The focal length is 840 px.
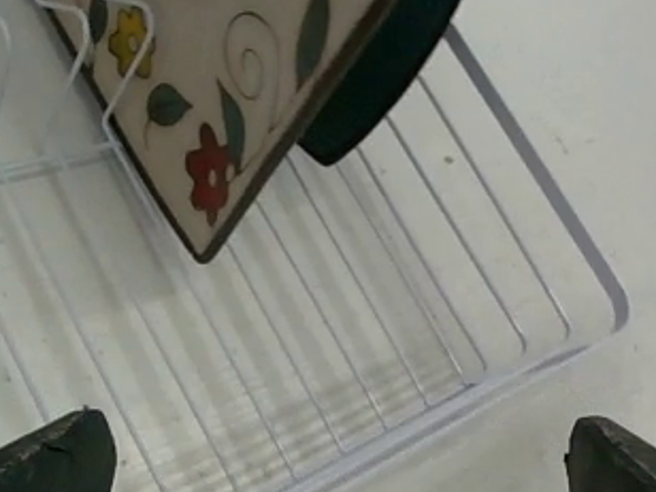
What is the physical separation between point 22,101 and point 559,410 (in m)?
0.351

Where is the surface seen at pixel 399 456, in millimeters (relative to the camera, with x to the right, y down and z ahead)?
(38, 113, 438)

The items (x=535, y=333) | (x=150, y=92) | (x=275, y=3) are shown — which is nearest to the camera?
(x=275, y=3)

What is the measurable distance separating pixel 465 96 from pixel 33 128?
29.6cm

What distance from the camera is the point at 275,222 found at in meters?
0.474

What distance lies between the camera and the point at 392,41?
0.407 metres

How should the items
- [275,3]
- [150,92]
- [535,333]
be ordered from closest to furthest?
[275,3] < [150,92] < [535,333]

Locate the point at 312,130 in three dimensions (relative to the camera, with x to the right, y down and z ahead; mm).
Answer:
(-8, -60, 454)

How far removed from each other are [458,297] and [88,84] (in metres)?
0.242

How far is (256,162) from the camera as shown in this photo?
35.7cm

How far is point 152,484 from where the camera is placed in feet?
1.235

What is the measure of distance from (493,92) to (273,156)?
0.484ft

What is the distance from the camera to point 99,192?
43.4cm

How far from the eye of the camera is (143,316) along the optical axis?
0.410m

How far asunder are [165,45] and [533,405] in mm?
291

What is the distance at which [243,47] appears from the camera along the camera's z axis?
35.7 centimetres

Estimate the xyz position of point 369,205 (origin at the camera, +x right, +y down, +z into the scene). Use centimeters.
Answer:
(2.5, -2.3, 51.1)

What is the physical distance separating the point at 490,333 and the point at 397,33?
196 millimetres

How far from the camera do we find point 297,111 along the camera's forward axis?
32.7cm

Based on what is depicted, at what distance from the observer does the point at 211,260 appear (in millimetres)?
445

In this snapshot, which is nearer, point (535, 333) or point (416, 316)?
point (416, 316)

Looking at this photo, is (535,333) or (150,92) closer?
(150,92)

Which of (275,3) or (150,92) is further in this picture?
(150,92)
